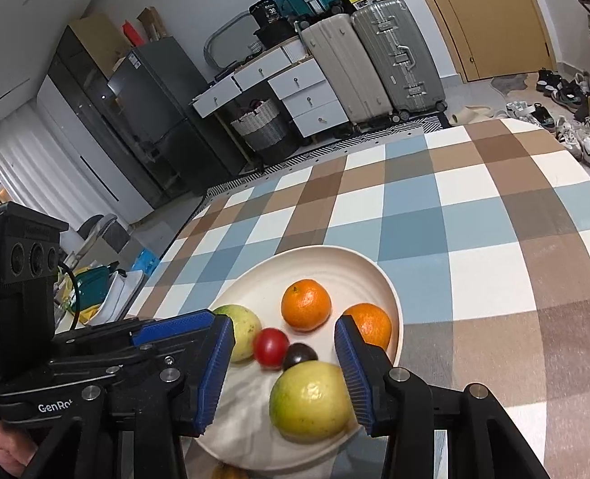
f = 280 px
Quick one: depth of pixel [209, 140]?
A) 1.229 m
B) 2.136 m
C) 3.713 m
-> B
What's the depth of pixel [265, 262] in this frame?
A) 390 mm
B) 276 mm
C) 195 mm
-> B
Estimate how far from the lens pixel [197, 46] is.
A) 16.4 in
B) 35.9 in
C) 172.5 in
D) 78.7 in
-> D
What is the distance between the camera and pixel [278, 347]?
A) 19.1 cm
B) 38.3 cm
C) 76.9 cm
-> A
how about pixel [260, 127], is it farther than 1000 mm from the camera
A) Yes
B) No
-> A
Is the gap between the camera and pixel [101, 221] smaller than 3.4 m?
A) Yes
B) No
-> A
